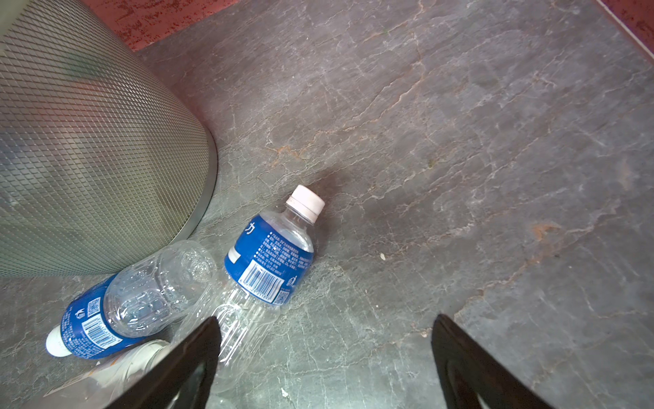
lateral move to align with the blue-labelled bottle at pixel (126, 308):
left by 16.5 centimetres
